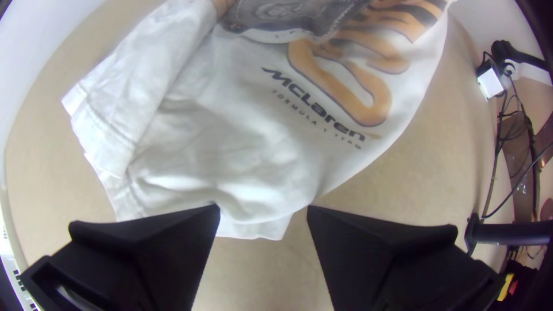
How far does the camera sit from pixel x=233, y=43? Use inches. About 5.7 in.
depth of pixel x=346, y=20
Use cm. Its depth is about 15.5 cm.
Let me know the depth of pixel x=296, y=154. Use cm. The camera is 12.2 cm from pixel x=296, y=154.
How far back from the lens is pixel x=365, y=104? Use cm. That's 12.9 cm.
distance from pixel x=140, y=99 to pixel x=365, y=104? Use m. Approximately 0.164 m.
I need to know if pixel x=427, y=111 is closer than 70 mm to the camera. No
